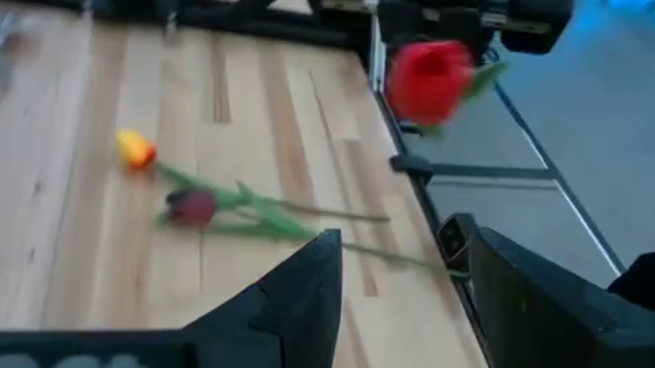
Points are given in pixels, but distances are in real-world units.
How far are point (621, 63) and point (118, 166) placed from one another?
4.249 metres

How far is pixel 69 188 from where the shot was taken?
465 mm

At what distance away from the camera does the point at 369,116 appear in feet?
2.237

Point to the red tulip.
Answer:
[425,80]

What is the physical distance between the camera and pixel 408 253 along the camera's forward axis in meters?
0.522

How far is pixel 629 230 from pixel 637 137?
1042 mm

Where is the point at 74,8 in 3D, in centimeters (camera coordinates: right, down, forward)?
(-35.5, -24.8, 65.0)

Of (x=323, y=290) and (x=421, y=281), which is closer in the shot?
(x=323, y=290)

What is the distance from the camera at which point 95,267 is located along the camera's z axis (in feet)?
1.372

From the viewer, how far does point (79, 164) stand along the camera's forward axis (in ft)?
1.597

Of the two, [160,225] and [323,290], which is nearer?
[323,290]

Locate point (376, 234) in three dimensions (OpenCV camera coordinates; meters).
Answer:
(0.060, 0.060, 0.529)

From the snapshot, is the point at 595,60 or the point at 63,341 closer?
the point at 63,341

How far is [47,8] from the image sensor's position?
640 mm

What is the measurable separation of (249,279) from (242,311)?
394 millimetres

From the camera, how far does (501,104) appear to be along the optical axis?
8.326ft

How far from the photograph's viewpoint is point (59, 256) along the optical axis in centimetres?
41.7

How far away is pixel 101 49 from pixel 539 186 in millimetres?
2030
